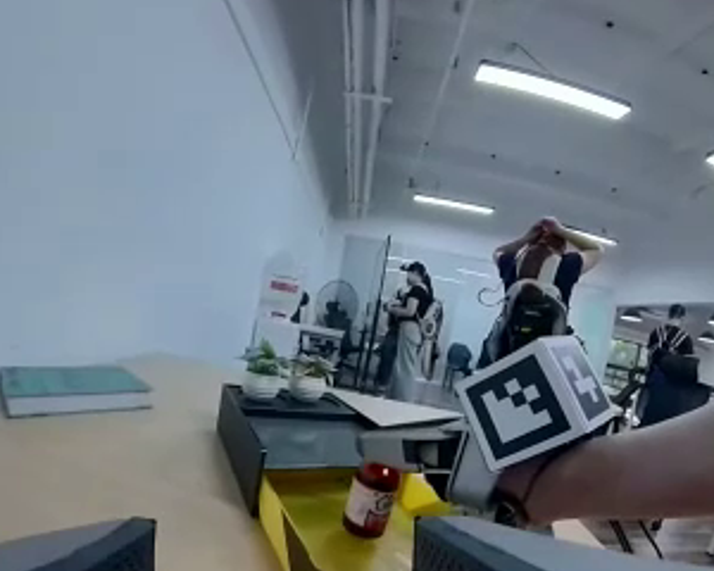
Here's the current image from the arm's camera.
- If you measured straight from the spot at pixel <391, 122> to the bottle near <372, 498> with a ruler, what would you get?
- 17.5ft
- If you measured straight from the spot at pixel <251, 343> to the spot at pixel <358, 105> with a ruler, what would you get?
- 7.5ft
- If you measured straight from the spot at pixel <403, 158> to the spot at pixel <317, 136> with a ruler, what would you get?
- 6.6ft
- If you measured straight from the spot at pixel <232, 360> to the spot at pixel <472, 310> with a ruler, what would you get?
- 12.5ft
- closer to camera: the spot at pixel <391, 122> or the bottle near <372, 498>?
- The bottle near <372, 498>
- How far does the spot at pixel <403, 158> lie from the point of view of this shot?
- 17.8ft
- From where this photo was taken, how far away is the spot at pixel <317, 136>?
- 12.3ft
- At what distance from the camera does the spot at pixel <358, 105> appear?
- 10.4ft
